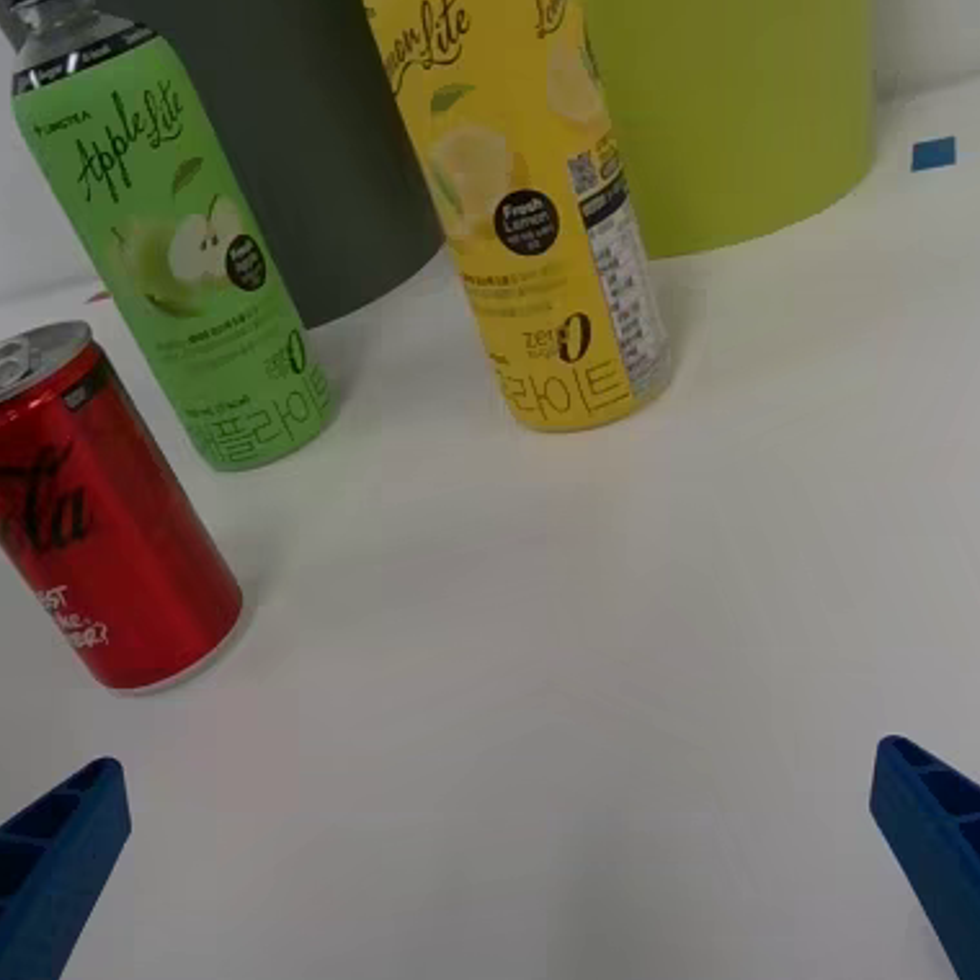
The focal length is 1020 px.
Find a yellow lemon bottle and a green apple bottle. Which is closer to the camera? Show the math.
Yellow lemon bottle: at (519, 150), depth: about 30.6 cm
Green apple bottle: at (174, 238), depth: about 37.0 cm
Compare the depths: 30.6 < 37.0
Closer to the camera: yellow lemon bottle
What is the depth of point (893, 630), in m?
0.24
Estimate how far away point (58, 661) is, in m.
0.34
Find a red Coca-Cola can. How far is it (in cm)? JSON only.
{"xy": [81, 509], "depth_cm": 27.7}
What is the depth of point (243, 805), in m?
0.26
